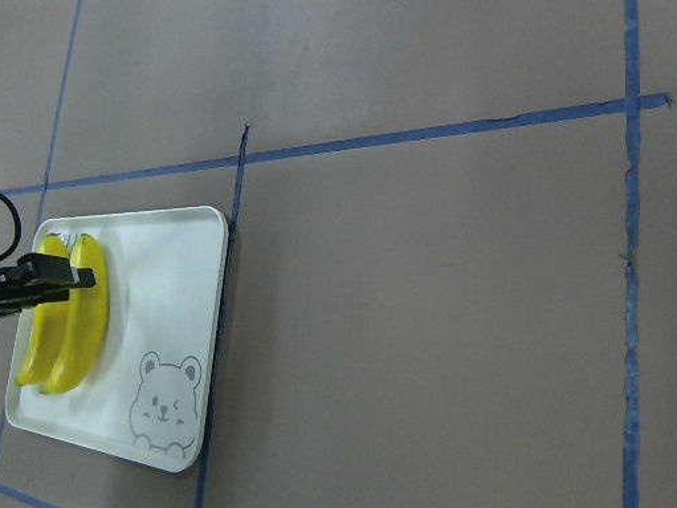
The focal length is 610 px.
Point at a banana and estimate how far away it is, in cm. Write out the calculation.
Location: (86, 321)
Endpoints: (66, 391), (99, 246)
Size in the image = sqrt((99 - 66)^2 + (391 - 246)^2) = 149 px
True size ≈ 17.0 cm
Distance = focal length * true size / size in the image = 610 * 17.0 / 149 = 69.6 cm
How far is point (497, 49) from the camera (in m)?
0.503
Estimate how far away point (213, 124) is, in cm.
68.6
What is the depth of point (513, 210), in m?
0.468
